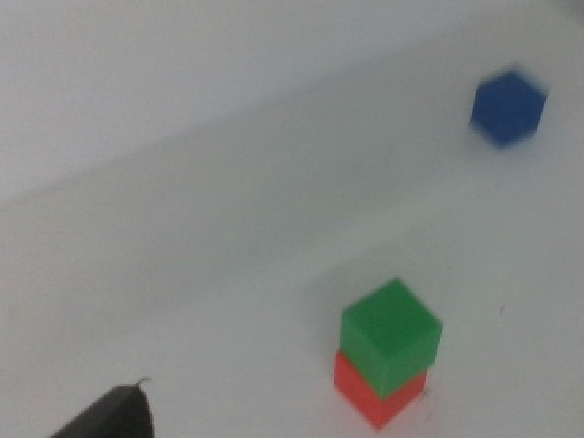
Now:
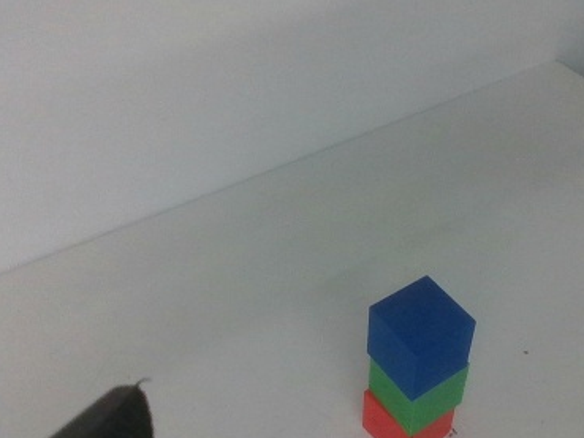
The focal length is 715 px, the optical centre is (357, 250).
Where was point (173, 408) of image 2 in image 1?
[139, 367]
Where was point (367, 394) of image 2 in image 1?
[339, 355]
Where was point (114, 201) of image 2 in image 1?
[76, 148]
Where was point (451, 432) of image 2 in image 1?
[424, 392]
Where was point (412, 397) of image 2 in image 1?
[384, 360]
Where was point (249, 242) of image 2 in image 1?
[219, 192]
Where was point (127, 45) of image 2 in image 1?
out of view
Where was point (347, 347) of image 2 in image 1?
[320, 303]
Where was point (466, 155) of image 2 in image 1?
[448, 100]
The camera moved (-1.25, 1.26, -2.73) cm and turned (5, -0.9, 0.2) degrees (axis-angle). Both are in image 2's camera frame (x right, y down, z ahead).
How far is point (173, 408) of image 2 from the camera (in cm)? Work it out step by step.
Match in image 1: (139, 367)
Lens distortion: small
With the camera's turn undone = (139, 367) rotated by (-5, 0.9, -0.2) degrees = (148, 432)
Parallax in x = 148 - 173 = -25 px
Pixels from centre = 148 - 357 = -209 px
Depth = (focal length × move right - pixels from centre × move ahead) / parallax = (715 × (-1.25) - (-209) × (-2.73)) / (-25) = (-893.75 - 570.57) / (-25) = -1464.32 / (-25) = 58.6 cm
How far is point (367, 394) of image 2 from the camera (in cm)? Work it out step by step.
Match in image 1: (339, 355)
Lens distortion: small
With the camera's turn undone = (339, 355) rotated by (-5, 0.9, -0.2) degrees = (351, 420)
Parallax in y = 420 - 394 = 26 px
Pixels from centre = 420 - 250 = 170 px
Depth = (focal length × move down - pixels from centre × move ahead) / parallax = (715 × 1.26 - 170 × (-2.73)) / 26 = (900.9 - (-464.1)) / 26 = 1365 / 26 = 52.5 cm
